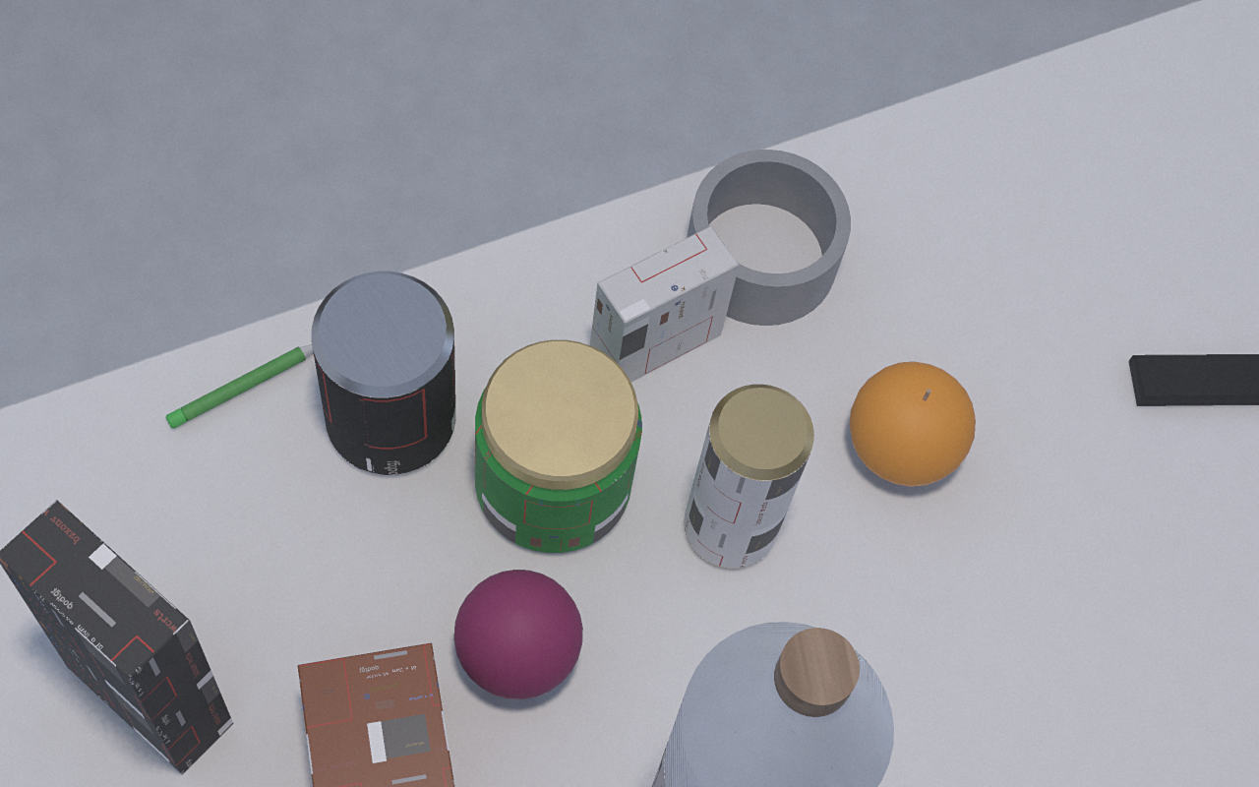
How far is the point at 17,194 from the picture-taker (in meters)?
1.949

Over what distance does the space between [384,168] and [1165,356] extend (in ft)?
3.553

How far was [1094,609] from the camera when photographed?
1.048 meters

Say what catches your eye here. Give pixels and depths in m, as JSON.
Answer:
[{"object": "jar", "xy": [556, 446], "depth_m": 0.956}, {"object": "can", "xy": [748, 474], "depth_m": 0.924}]

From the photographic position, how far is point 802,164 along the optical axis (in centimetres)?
110.5

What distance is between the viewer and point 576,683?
100.7 centimetres

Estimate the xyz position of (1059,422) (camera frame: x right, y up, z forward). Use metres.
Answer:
(0.253, -0.017, 1.097)

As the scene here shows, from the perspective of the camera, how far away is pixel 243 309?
191.0cm

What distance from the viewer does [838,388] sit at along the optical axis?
43.16 inches

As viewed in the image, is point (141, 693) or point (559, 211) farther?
point (559, 211)

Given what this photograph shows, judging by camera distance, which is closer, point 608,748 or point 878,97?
point 608,748

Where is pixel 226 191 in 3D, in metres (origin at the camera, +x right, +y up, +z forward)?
(-0.425, 0.213, 1.969)

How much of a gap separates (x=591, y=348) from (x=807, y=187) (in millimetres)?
208

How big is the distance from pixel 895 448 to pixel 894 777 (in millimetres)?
177

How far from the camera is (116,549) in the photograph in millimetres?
1020

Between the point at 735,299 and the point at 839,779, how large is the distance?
41.2cm

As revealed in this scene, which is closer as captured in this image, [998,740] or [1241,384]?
[998,740]

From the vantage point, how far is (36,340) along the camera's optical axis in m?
1.877
